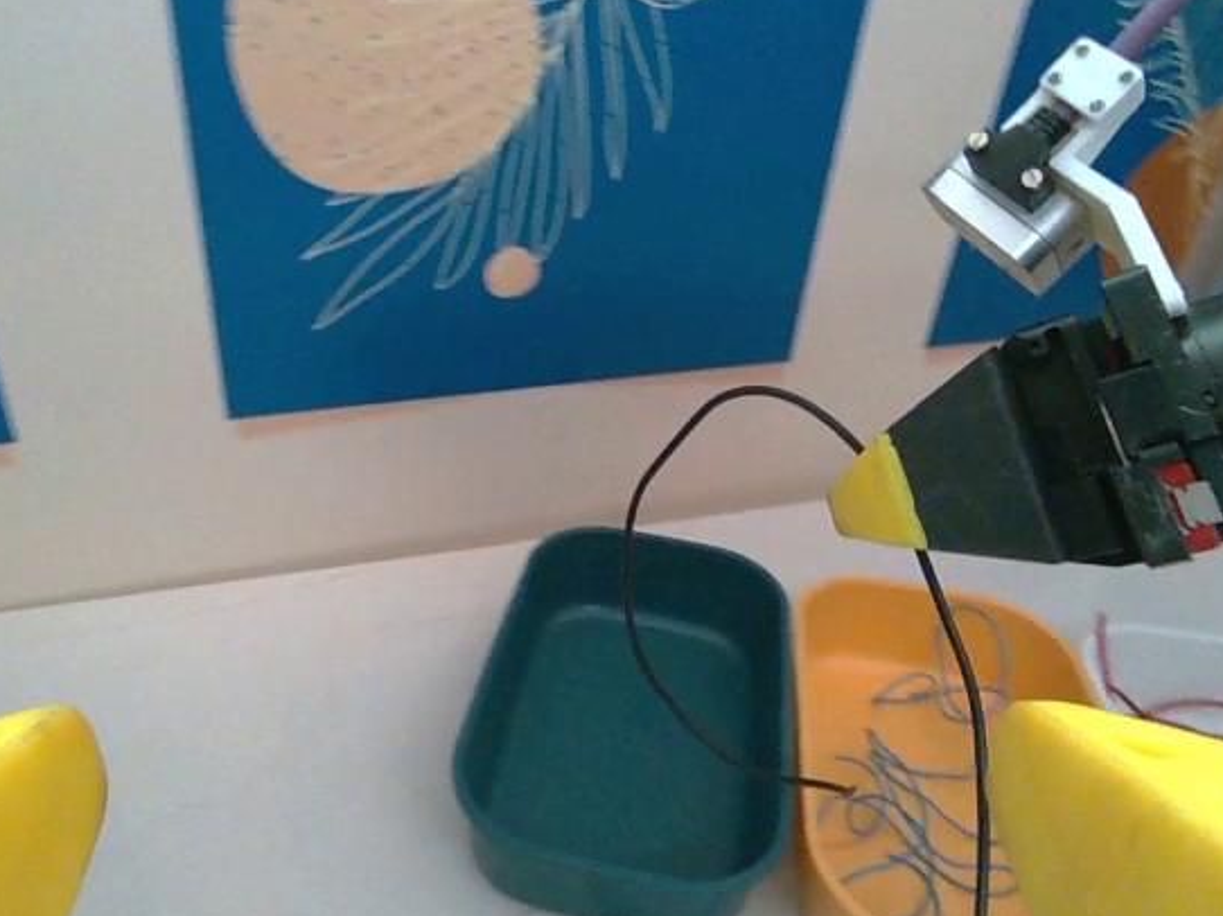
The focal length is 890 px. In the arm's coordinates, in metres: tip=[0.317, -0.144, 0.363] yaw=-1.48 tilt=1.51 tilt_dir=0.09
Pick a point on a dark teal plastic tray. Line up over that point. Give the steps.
Dark teal plastic tray: pixel (610, 822)
Spot straight below the gripper: below the image
Offset right in the image ≈ 0.057 m
Offset up in the image ≈ 0.247 m
Image right, in the arm's axes = (cos(yaw), sin(yaw)) = (cos(-1.48), sin(-1.48)) = (0.091, -0.996)
Image up, in the arm's axes = (-sin(yaw), cos(yaw)) = (0.996, 0.091)
Move = offset right · image right + offset up · image up = 0.057 · (0.091, -0.996) + 0.247 · (0.996, 0.091) = (0.251, -0.034) m
Target = tip + move = (0.317, -0.144) + (0.251, -0.034) = (0.568, -0.178) m
Length of the move = √(0.251² + (-0.034)²) = 0.253 m
Lined up before moving (within 0.02 m)? 0.253 ≥ 0.02, so no
